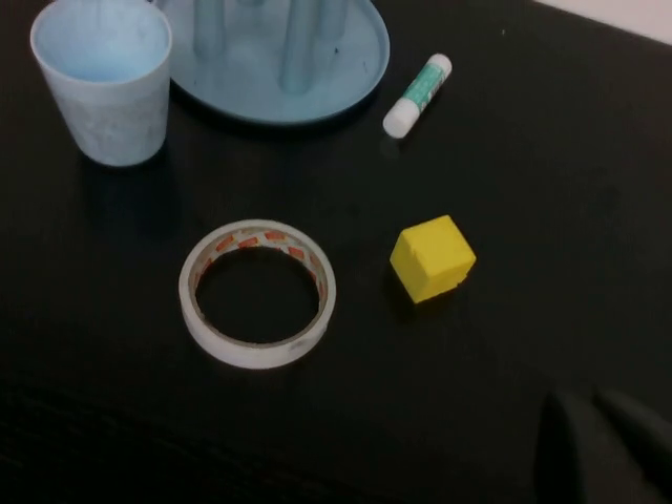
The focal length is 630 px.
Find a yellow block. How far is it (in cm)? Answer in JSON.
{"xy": [433, 257], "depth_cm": 41.9}
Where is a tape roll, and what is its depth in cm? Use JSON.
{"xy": [246, 233], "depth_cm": 43.3}
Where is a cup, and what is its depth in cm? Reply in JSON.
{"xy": [101, 51], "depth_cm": 43.8}
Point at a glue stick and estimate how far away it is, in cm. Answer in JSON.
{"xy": [400, 120], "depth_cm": 52.1}
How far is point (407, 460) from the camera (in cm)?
38.7
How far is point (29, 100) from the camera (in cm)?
47.9
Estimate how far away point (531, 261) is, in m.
0.48
